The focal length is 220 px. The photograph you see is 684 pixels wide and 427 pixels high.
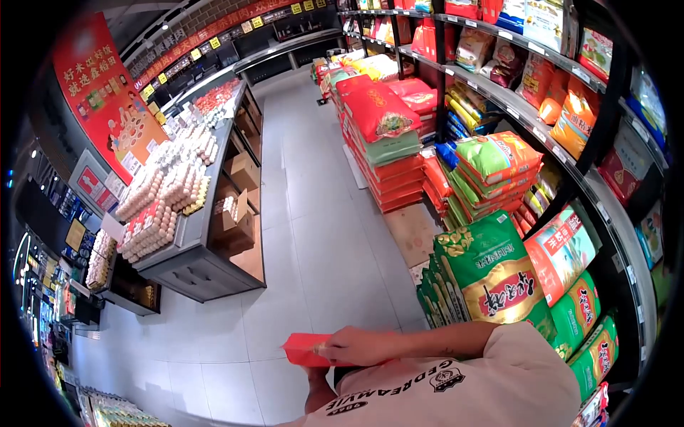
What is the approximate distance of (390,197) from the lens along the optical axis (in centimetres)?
163.7

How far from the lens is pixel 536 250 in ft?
2.371

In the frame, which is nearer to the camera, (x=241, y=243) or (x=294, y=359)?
(x=294, y=359)

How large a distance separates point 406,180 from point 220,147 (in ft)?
4.903

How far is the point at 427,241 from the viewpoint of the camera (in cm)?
154.3

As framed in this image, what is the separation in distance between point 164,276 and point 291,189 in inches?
57.23

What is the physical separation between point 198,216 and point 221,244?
58.2 cm

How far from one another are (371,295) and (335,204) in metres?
0.854

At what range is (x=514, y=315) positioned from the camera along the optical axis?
0.525m

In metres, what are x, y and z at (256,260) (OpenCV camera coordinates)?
(-0.731, 0.364, 1.710)

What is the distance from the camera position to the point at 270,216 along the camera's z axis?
2020 mm

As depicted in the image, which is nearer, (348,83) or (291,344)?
(291,344)

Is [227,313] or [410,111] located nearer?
[410,111]

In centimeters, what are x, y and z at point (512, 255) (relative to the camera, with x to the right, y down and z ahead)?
(64.2, 14.5, 64.1)

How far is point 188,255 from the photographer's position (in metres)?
1.071

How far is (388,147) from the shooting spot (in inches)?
49.74

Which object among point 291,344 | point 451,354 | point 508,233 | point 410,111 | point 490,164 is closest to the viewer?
point 451,354

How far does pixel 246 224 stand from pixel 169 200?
77.7 centimetres

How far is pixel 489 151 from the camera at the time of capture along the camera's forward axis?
855mm

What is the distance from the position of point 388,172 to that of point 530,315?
1.234 meters

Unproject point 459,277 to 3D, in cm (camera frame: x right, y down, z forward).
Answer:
(43.2, 22.6, 71.8)

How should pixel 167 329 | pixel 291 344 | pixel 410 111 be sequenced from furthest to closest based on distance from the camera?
pixel 167 329 > pixel 410 111 > pixel 291 344

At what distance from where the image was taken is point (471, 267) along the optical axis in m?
0.705
